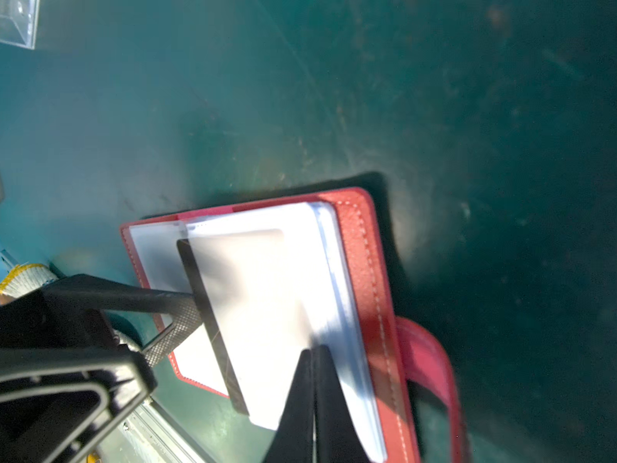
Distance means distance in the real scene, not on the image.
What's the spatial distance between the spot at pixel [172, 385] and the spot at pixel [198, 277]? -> 0.145 m
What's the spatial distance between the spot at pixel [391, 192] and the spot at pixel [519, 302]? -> 0.040 m
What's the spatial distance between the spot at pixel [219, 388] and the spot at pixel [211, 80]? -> 0.147 m
